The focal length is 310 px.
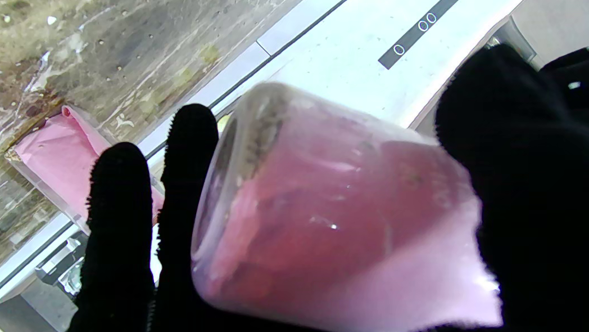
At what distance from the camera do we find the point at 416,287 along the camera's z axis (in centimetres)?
8.8

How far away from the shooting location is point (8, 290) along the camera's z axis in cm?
46.8

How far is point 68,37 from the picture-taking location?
0.530ft

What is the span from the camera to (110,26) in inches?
7.24

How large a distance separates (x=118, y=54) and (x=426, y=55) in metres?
0.787

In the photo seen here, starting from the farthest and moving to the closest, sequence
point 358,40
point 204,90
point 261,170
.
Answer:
point 358,40
point 204,90
point 261,170

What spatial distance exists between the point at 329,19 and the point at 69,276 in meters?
0.765

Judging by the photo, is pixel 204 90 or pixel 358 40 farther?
pixel 358 40

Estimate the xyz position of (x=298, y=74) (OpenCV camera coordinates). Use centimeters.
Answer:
(0.6, -20.4, 69.9)

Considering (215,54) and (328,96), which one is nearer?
(215,54)

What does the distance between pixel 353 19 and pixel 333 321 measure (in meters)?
0.805

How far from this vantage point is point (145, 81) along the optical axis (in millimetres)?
296

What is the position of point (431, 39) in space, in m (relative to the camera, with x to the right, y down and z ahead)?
(0.350, -0.326, 0.838)

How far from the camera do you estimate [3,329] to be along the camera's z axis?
45.7 centimetres

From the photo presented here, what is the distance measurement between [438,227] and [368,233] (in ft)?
0.061

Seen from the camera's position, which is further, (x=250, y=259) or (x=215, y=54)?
(x=215, y=54)

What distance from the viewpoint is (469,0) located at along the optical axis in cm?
89.8

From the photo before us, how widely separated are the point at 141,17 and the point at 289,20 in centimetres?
57.0

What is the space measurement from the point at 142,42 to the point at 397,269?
0.239 meters

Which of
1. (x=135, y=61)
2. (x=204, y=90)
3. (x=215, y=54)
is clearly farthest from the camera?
(x=204, y=90)

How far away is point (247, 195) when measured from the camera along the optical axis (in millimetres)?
74

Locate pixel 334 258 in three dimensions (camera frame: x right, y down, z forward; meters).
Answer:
(0.010, 0.024, 0.080)

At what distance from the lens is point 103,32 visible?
0.183 metres
